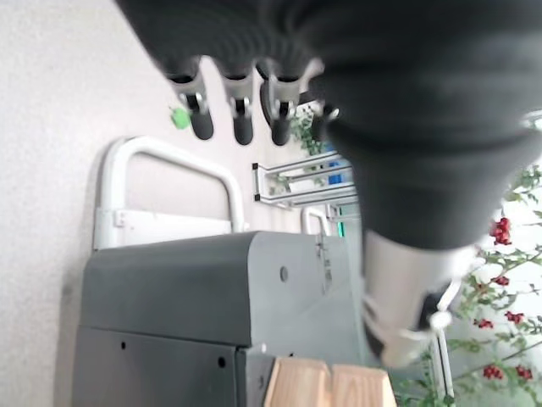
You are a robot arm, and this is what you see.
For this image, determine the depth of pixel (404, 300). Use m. about 0.081 m
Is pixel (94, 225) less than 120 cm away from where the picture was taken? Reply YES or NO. YES
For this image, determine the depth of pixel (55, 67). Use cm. about 51.7 cm
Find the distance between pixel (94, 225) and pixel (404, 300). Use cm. about 59.9 cm
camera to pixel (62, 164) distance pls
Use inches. about 19.6 in
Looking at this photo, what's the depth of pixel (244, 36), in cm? about 7.3 cm
